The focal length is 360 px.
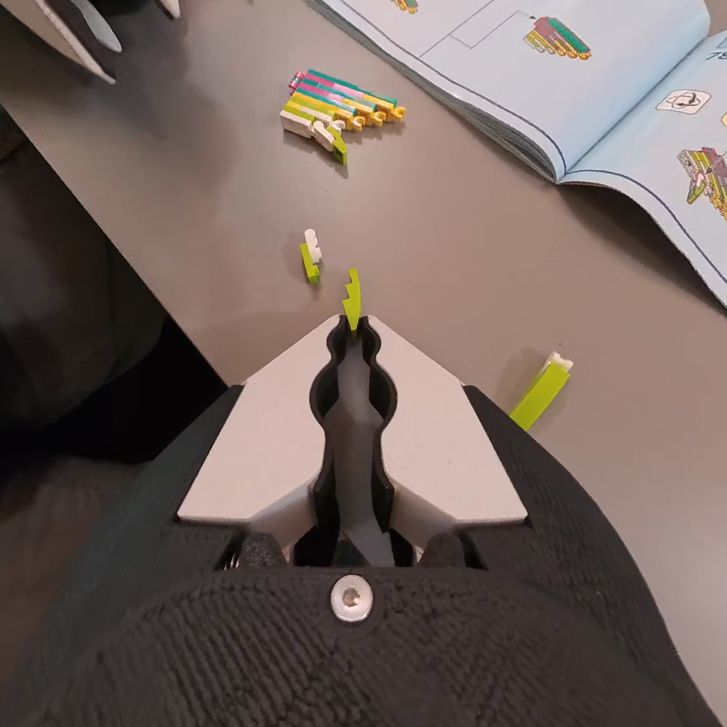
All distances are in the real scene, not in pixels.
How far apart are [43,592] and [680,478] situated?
0.33 meters

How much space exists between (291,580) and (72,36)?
0.539ft

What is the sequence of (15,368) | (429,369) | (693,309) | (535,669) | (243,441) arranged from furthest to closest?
(15,368) → (693,309) → (429,369) → (243,441) → (535,669)

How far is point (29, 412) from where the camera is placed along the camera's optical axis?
296 millimetres

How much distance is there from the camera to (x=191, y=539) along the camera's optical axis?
0.06 metres

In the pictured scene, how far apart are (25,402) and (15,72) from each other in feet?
0.78

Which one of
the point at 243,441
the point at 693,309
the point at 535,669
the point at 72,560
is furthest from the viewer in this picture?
the point at 72,560

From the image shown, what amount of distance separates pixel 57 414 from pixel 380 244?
1.145ft

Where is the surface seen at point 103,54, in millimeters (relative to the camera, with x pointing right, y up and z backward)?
(-87, 103, -112)

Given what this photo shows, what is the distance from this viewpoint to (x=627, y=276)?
0.524ft

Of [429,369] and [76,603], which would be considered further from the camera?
[429,369]

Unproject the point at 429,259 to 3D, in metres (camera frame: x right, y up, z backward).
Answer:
(0.030, 0.049, -0.162)

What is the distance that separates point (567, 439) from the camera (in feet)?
0.48

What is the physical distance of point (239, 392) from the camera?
0.09 metres

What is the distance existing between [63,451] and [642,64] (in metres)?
0.50

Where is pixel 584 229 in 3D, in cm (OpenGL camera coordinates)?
(10.1, 6.3, -16.4)

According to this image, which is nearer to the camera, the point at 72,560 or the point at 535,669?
the point at 535,669

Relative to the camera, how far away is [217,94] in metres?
0.18

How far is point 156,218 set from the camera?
165 mm

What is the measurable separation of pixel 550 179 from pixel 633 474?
0.441 feet

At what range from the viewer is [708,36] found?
18.7 centimetres

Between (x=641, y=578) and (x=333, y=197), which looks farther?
(x=333, y=197)

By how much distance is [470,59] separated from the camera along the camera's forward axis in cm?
17.9
